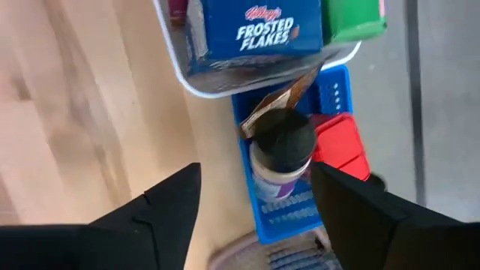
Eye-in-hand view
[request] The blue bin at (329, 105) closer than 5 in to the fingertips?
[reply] no
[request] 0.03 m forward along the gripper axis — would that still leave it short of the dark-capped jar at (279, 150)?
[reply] yes
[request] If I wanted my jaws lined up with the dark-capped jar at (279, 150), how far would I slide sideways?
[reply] right: 1.6 cm
